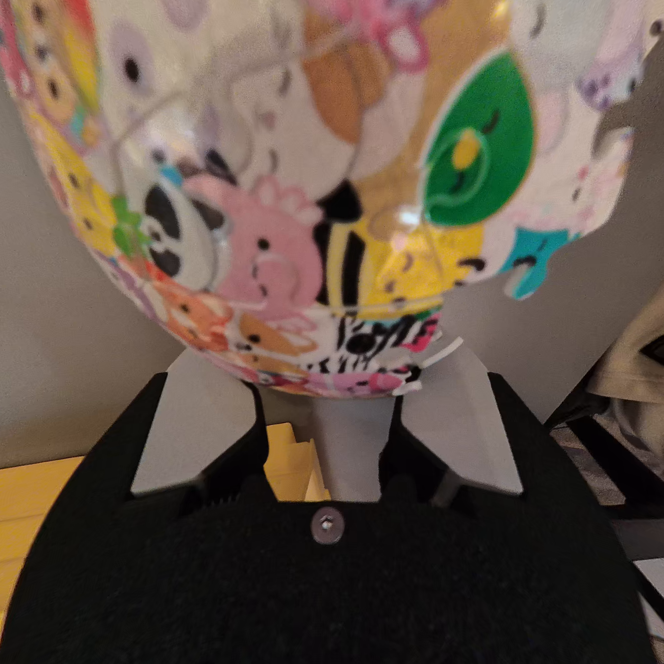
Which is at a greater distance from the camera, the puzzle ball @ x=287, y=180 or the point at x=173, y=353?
the point at x=173, y=353
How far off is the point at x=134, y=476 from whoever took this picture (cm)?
6.0 centimetres
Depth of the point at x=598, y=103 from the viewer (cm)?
3.4 centimetres
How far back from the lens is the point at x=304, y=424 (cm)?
22.3 centimetres
